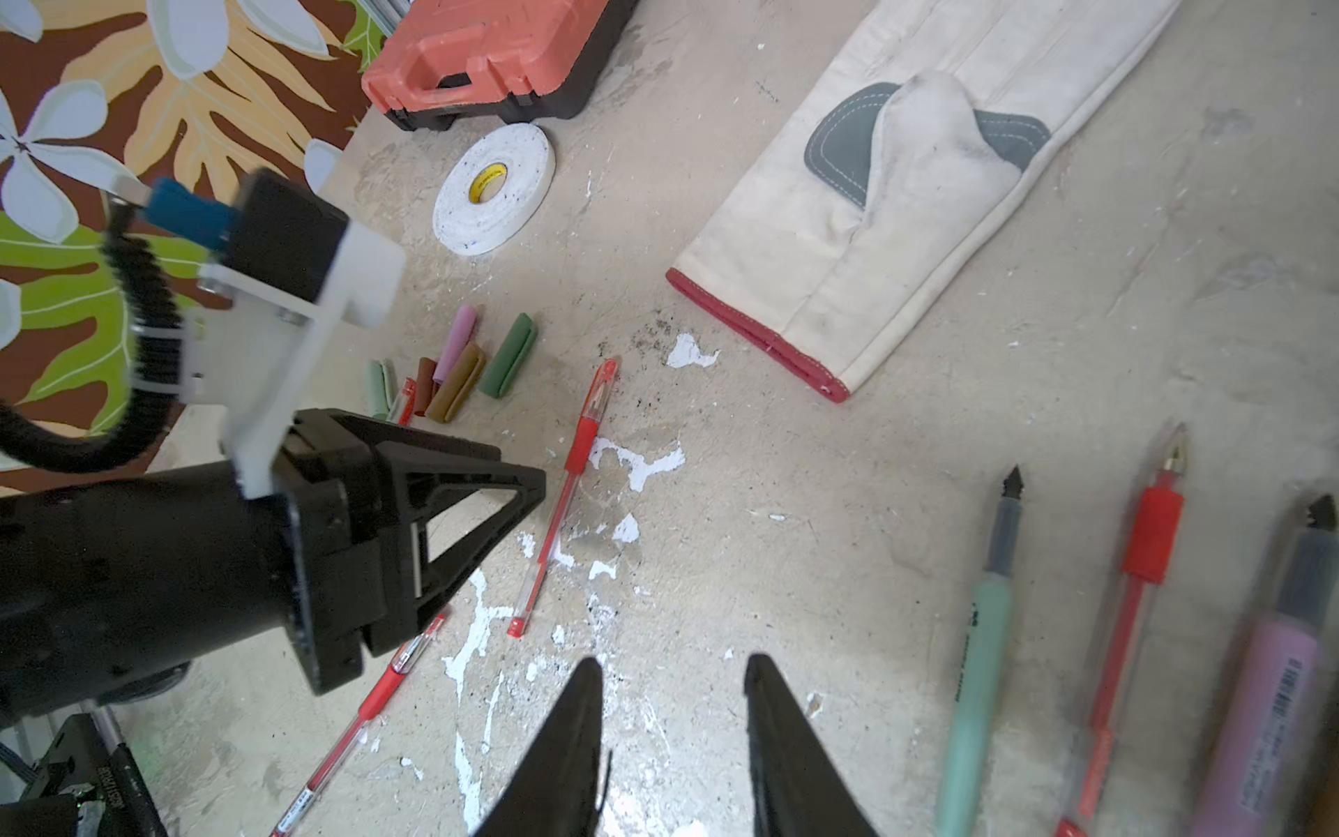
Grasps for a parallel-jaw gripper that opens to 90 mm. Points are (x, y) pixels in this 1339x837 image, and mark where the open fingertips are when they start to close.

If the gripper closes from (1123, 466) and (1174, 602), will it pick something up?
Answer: No

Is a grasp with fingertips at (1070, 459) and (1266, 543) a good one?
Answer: Yes

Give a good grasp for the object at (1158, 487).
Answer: [[1071, 501], [1235, 564]]

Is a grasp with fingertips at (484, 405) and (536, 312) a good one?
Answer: Yes

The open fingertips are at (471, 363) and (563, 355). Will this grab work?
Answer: No

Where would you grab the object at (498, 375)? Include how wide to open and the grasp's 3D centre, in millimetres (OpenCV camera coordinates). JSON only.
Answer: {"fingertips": [[479, 407], [548, 314]], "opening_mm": 74, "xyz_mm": [-103, -34, 316]}

